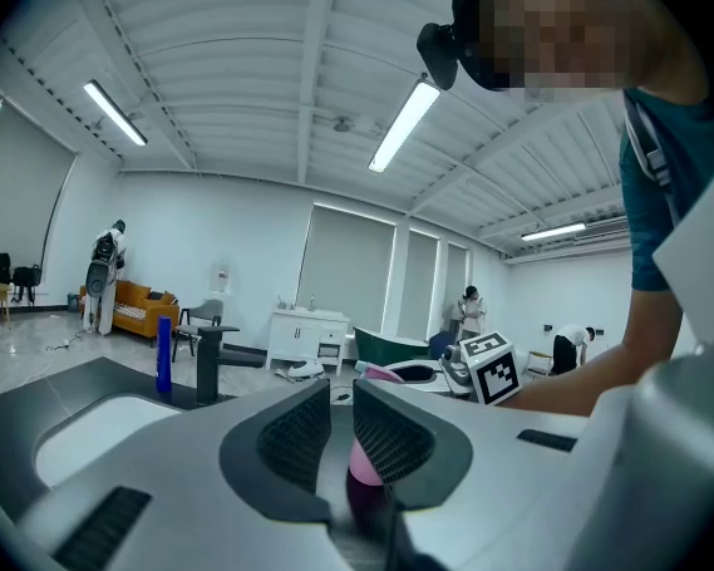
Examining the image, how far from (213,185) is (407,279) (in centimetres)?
391.4

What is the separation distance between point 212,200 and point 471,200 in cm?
439.5

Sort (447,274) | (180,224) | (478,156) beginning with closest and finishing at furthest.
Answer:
(478,156)
(180,224)
(447,274)

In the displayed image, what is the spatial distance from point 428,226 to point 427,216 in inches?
15.69

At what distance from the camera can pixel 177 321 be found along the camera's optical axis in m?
2.320

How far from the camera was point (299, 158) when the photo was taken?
216.0 centimetres

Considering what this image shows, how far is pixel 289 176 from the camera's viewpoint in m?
2.716

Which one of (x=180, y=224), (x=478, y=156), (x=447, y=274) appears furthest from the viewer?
(x=447, y=274)

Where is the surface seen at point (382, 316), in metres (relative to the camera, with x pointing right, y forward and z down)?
(0.464, 3.451, 0.581)

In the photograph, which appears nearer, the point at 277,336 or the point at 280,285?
the point at 277,336

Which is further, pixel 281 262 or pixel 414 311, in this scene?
pixel 414 311

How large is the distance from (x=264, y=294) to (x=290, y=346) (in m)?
0.999

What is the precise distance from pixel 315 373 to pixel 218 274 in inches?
77.39

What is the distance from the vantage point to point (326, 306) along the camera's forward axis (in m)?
3.166

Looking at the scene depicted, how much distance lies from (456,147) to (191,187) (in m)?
4.112

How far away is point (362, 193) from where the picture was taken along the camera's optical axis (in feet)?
9.939

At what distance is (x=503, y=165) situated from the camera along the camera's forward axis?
1.843m

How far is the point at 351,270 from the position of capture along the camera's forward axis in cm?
329.7

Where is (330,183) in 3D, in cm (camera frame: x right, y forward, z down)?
(-42.8, 288.0, -167.8)

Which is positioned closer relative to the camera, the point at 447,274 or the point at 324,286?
the point at 324,286

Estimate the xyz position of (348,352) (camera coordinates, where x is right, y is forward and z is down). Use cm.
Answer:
(-14.3, 303.2, 110.5)

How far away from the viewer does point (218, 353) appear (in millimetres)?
370

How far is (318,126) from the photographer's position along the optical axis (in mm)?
1804
